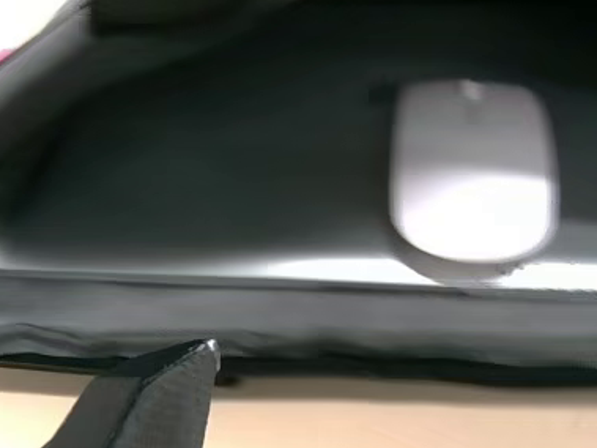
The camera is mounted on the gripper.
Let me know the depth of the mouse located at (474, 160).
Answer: Approximately 20.8 cm
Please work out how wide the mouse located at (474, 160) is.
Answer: Approximately 5.5 cm
